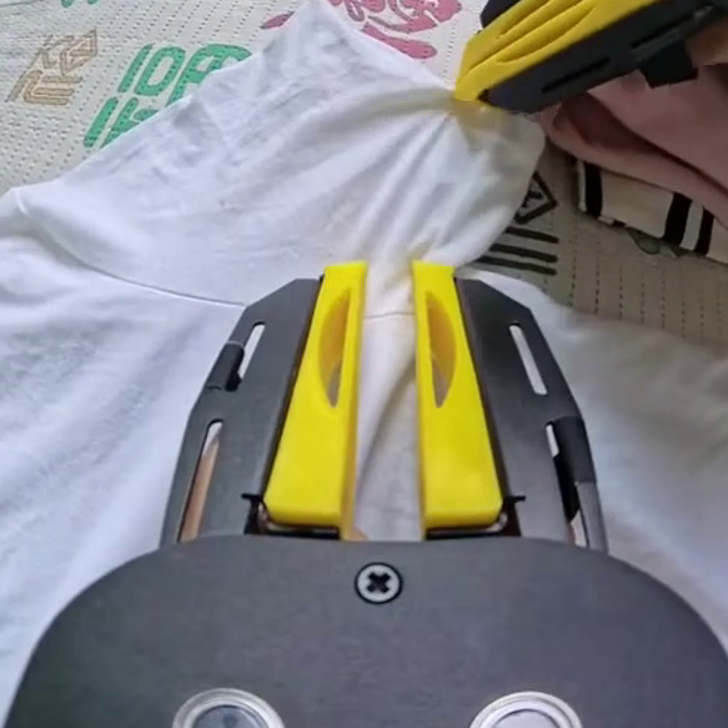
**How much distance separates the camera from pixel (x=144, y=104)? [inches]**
8.1 inches

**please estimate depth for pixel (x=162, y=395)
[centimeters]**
16.0 centimeters

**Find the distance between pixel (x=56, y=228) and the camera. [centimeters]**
17.1 centimeters

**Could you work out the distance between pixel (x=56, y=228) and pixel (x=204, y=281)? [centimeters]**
9.1 centimeters

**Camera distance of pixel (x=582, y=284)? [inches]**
7.2 inches

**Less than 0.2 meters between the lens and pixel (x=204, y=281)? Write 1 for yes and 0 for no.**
1

